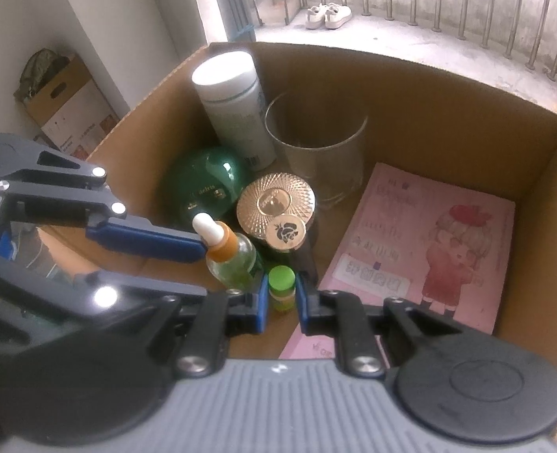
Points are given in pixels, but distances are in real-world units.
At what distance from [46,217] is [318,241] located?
196 mm

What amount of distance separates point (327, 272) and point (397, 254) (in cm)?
5.6

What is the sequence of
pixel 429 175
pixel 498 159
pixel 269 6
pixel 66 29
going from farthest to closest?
pixel 269 6 → pixel 66 29 → pixel 429 175 → pixel 498 159

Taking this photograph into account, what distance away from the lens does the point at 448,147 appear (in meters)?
0.193

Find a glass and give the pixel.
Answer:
(318,146)

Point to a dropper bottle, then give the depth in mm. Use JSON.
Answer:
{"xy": [231, 256], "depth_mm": 171}

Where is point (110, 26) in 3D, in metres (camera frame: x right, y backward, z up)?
(-0.589, -0.709, 0.684)

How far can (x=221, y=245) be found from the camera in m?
0.164

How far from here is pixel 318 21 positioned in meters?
1.367

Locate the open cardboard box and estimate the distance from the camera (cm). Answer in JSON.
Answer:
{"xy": [432, 71], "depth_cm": 15.4}

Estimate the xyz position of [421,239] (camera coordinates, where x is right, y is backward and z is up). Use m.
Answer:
(0.112, -0.210, -0.011)

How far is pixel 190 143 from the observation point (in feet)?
0.862

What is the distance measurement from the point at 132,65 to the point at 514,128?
3.768 ft

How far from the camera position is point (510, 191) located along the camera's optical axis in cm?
18.7

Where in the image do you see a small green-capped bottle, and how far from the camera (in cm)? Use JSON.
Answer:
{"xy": [281, 288], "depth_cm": 13.5}

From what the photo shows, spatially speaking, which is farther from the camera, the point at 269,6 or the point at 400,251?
the point at 269,6

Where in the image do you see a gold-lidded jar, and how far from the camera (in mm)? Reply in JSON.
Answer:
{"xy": [277, 201], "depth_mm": 206}

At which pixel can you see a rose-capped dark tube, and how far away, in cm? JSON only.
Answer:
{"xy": [286, 232], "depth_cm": 16.5}

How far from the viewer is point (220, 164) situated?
23.6cm

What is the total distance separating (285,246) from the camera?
0.528 ft

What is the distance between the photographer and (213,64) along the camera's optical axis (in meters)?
0.219

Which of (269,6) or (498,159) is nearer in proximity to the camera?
(498,159)

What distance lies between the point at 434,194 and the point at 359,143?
3.54 inches
